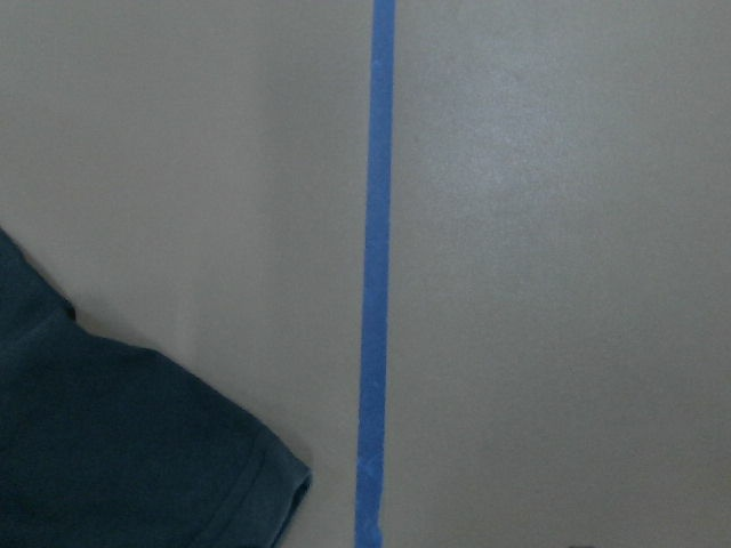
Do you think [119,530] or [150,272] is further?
[150,272]

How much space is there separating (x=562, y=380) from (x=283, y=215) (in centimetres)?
13.0

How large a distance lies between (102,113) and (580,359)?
0.790 feet

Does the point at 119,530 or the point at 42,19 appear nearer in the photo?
the point at 119,530

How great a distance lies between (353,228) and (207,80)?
10.5 cm

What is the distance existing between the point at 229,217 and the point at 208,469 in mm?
104

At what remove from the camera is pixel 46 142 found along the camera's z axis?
0.26 m

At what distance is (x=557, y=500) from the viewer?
0.18 m

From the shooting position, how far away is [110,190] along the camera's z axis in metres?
0.24

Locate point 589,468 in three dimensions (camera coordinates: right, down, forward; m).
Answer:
(0.078, 0.069, 0.185)

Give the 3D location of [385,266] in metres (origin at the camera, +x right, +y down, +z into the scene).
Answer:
(0.008, -0.002, 0.215)

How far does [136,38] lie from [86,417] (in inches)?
7.18

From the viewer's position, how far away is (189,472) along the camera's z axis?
201 millimetres

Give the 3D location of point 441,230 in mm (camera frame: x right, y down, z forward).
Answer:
(30, -17, 215)

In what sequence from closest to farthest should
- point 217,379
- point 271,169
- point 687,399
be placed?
point 687,399, point 217,379, point 271,169

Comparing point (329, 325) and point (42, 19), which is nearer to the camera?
point (329, 325)

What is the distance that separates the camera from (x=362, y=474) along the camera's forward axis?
0.20 metres

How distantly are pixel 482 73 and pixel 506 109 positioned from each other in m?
0.02

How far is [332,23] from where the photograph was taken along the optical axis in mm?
249

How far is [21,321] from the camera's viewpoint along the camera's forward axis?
0.23 metres

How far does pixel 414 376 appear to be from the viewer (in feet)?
0.66

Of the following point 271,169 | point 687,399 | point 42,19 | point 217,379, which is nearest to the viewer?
point 687,399

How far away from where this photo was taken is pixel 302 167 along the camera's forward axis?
0.23 meters
